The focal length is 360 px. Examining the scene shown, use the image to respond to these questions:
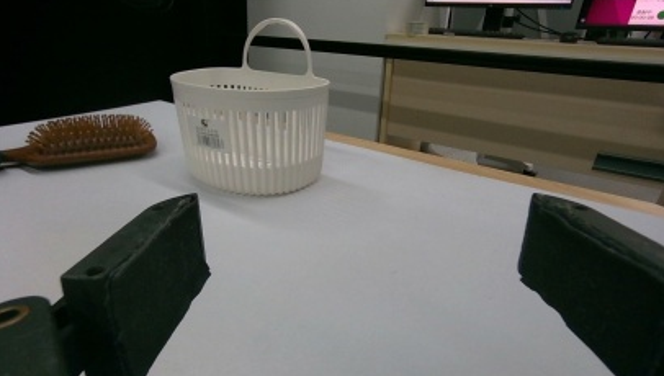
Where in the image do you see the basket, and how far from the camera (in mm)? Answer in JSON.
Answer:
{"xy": [251, 129], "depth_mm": 307}

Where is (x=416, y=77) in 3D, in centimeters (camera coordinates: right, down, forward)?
(33.9, -44.5, 143.1)

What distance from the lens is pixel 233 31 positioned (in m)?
1.522

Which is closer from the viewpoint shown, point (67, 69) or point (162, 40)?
point (67, 69)

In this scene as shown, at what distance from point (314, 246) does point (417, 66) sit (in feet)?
4.279

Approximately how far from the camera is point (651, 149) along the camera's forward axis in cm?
113.4

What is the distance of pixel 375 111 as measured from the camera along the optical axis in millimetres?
1561

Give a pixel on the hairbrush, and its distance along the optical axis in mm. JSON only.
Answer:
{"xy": [85, 141], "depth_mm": 395}

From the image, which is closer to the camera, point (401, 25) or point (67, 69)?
point (67, 69)

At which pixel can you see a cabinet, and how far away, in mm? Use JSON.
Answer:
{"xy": [514, 105], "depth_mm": 1288}

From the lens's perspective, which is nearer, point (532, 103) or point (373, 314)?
point (373, 314)

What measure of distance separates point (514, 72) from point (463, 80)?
0.173m

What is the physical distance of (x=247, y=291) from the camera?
8.62 inches

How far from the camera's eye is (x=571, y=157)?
1.260m

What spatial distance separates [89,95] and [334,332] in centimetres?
154.6

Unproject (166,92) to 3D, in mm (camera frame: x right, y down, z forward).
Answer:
(-736, -425, 1563)

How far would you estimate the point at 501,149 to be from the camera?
1376 mm

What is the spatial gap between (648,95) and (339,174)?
1.214 meters

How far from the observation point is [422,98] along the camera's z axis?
1.452 meters

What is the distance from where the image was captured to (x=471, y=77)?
132.3 cm
